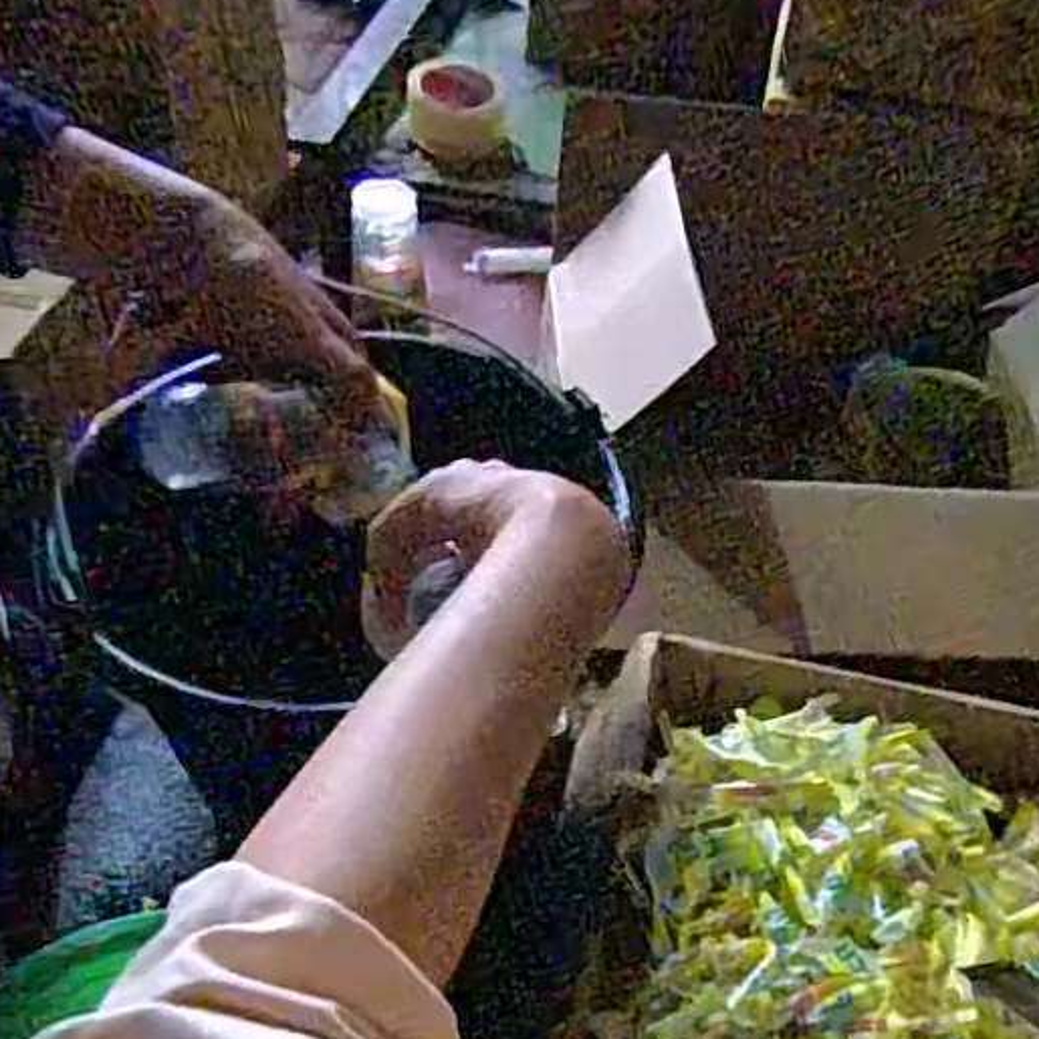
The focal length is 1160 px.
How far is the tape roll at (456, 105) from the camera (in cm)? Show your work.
Edges: (456, 60), (456, 166)
Actual size: about 10.8 cm
Size in the image = 166 - 60 = 106 px
Distance = focal length * actual size / size in the image = 1160 * 10.8 / 106 = 118.2 cm
